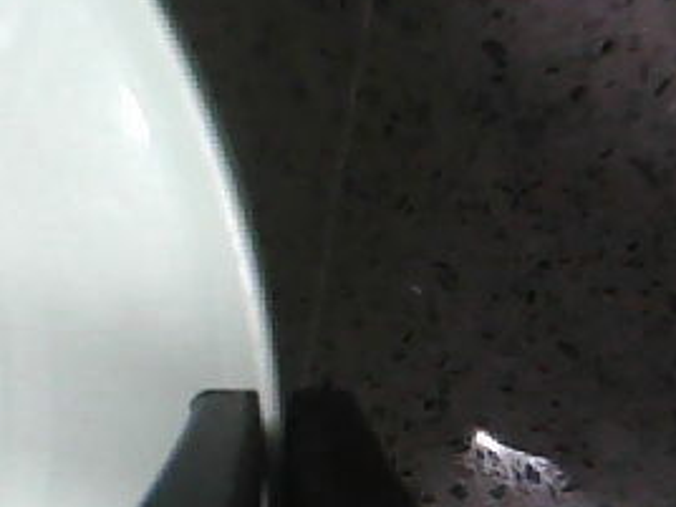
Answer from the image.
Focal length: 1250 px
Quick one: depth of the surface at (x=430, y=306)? Looks like 7.0 inches.
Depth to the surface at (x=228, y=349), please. Depth: 5.4 inches.
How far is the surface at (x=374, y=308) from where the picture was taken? Close to 7.1 inches.
